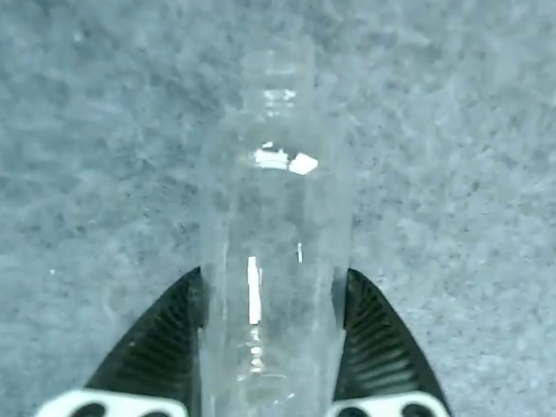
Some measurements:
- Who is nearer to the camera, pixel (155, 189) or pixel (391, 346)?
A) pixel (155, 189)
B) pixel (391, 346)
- B
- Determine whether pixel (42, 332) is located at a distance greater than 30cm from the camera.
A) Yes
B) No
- B
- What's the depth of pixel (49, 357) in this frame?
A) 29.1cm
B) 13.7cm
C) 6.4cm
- B
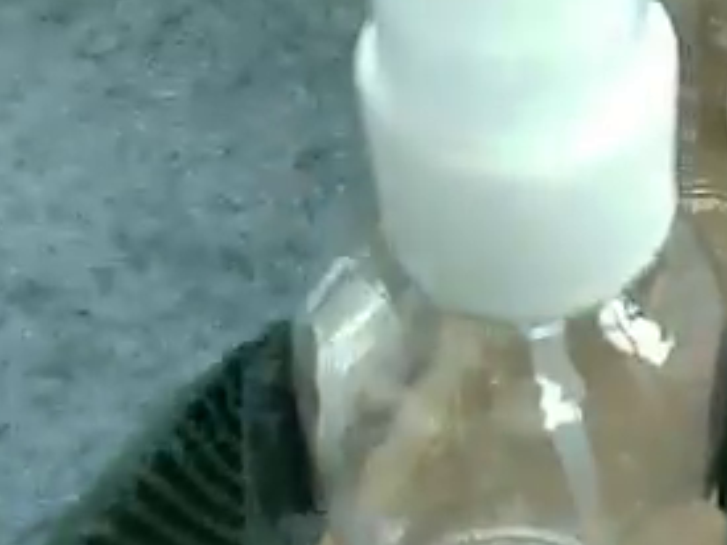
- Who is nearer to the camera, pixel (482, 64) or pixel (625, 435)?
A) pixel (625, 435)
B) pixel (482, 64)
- B
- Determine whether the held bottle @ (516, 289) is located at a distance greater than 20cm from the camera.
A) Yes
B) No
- B
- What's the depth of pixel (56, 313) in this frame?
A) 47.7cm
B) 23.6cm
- B
